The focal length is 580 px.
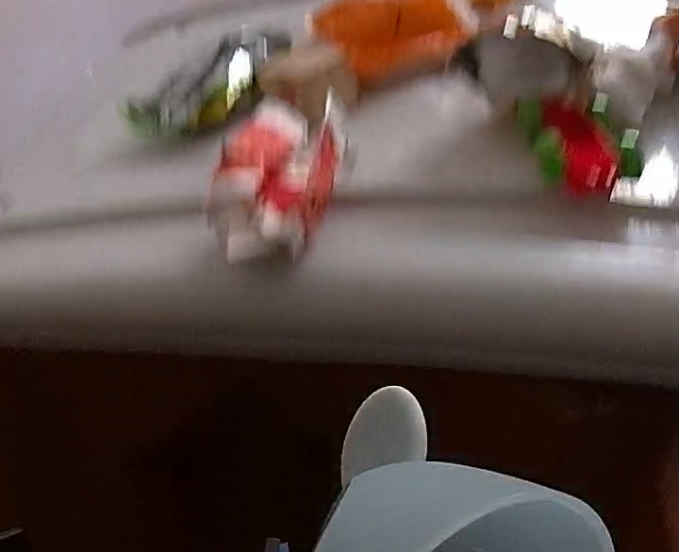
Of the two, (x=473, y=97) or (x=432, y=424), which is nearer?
(x=432, y=424)

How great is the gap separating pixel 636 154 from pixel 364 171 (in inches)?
4.62

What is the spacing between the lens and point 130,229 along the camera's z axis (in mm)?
271

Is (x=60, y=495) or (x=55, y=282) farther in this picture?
(x=60, y=495)

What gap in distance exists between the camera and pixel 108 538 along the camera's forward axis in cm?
36.2

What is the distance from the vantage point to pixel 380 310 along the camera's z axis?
194 millimetres

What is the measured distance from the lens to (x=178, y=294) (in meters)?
0.219

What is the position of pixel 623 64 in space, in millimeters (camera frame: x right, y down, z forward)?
(138, -112, 251)

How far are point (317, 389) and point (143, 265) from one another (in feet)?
0.299

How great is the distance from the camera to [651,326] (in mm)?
167

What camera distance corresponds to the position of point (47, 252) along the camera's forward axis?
0.272 meters

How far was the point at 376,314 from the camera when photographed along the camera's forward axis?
194mm

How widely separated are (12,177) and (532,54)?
13.58 inches

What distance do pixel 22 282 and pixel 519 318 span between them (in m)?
0.223

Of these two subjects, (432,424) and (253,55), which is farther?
(253,55)

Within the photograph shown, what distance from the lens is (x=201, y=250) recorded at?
234mm

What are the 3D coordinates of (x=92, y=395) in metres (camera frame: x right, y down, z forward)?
(-0.139, 0.063, 0.301)
